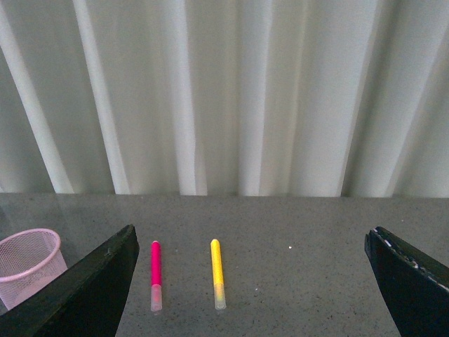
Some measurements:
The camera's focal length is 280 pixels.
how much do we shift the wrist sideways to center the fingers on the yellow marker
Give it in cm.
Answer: 2.0cm left
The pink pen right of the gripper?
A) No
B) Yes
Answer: A) No
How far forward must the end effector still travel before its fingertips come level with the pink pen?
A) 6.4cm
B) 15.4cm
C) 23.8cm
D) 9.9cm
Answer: C) 23.8cm
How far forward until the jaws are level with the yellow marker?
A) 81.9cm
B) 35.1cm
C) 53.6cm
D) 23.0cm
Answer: D) 23.0cm
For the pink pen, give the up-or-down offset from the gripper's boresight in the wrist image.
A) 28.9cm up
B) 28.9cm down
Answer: B) 28.9cm down
